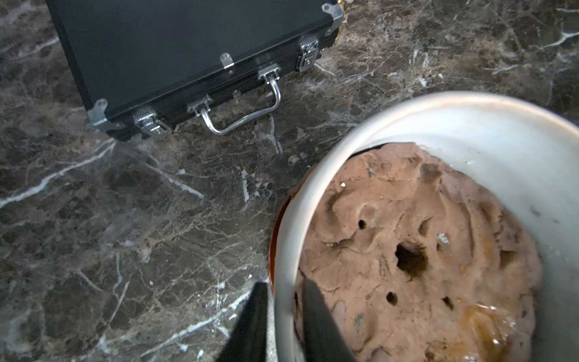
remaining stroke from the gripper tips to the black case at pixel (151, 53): 18.5 cm
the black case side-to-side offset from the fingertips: Left by 14.1 cm
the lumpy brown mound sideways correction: Right by 10.3 cm
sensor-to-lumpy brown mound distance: 13.5 cm
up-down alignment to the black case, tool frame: Up by 9.9 cm
